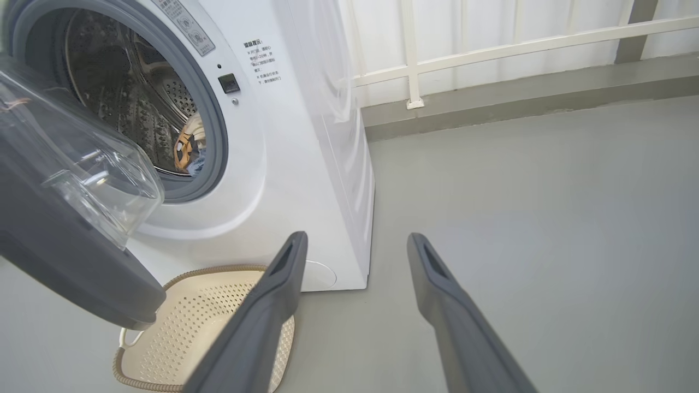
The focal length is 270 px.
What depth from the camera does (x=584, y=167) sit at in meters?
0.66

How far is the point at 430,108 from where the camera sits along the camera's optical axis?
3.270 ft

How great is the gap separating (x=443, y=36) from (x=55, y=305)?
150.4cm

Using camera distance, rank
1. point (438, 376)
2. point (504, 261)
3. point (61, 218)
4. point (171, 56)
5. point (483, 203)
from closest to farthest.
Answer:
point (61, 218)
point (171, 56)
point (438, 376)
point (504, 261)
point (483, 203)

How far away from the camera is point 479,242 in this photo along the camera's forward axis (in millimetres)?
558

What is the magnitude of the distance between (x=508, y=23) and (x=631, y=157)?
0.56 m

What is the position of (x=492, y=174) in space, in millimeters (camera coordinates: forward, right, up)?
(725, 394, 57)

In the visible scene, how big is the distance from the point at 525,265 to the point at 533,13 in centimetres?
85.1

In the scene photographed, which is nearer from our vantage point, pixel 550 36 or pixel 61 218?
pixel 61 218

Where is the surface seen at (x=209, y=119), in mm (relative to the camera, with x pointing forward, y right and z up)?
(357, -189, 103)

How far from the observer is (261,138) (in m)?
0.36

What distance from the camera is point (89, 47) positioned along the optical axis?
16.15 inches

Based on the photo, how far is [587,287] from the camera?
16.87 inches

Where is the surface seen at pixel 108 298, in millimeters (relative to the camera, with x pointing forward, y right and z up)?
(193, -181, -78)

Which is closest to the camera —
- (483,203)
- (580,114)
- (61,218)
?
(61,218)

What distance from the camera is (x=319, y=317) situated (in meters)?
0.51

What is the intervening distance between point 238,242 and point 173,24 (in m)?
0.34

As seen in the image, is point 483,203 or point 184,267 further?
point 483,203

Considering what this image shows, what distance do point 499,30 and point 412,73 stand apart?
1.037ft

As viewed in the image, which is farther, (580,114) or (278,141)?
(580,114)

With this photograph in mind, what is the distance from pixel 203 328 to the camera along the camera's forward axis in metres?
0.57

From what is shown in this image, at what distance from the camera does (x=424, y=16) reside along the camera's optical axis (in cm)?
87.7

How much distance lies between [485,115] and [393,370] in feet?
2.84
